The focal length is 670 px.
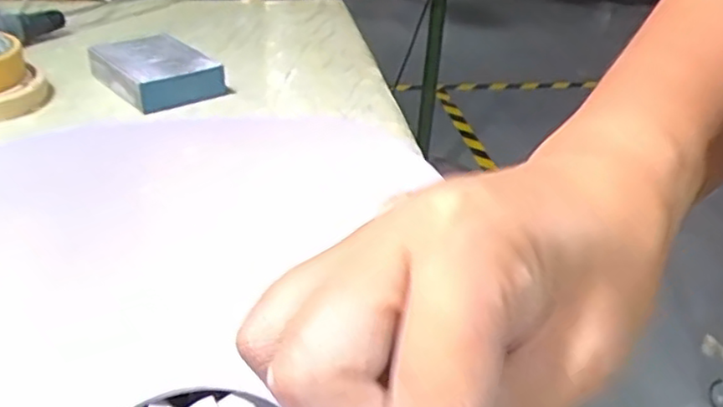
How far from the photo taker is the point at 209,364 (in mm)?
375

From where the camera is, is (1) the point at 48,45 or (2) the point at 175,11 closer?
(1) the point at 48,45

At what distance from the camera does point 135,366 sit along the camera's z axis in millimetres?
359

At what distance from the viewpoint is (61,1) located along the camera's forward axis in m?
0.77

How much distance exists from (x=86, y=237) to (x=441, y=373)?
24.8cm

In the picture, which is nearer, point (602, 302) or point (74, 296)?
point (602, 302)

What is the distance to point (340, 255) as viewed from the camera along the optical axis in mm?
159

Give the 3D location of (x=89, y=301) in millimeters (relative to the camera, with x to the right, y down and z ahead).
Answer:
(-139, 50, 342)

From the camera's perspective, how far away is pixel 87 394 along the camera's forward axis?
0.35m

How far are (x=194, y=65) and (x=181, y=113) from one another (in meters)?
0.04

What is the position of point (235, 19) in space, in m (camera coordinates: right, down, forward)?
(-0.128, -0.186, 0.678)

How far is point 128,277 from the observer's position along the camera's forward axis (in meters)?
0.34

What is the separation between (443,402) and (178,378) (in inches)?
10.98

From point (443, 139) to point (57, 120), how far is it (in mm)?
1370

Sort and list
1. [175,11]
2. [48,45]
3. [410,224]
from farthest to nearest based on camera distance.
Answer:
[175,11]
[48,45]
[410,224]

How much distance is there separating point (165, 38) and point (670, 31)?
0.41 meters

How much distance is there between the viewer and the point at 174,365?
369 mm

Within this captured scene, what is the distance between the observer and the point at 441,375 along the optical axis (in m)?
0.13

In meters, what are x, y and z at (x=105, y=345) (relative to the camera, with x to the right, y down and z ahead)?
(-0.135, 0.075, 0.354)

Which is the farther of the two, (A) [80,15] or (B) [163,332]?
(A) [80,15]

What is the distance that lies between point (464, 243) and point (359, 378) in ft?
0.11

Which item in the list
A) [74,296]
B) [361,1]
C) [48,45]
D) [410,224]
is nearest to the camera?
[410,224]

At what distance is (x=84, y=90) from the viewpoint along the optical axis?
1.703 feet
